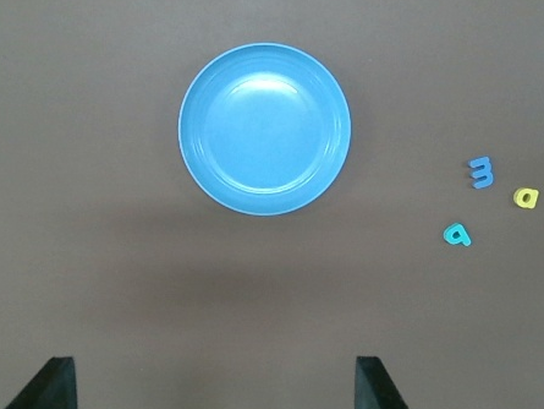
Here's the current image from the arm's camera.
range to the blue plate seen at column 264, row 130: 0.561 meters
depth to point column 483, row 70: 0.566 meters
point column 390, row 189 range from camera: 0.591 meters
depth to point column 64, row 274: 0.592 meters
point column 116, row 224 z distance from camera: 0.581 meters
